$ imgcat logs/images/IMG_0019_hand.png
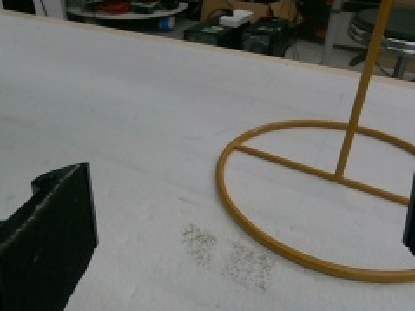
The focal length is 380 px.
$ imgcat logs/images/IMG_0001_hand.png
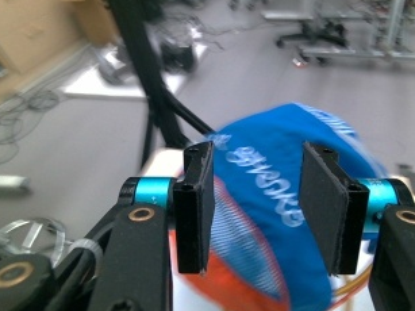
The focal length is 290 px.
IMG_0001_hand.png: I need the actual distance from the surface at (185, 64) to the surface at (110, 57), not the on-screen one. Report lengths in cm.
70
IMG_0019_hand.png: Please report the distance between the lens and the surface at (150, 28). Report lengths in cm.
265
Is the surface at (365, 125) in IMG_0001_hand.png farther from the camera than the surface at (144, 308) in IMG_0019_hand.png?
yes
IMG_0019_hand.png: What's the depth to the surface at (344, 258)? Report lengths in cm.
19
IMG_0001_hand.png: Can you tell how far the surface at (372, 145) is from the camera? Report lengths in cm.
131
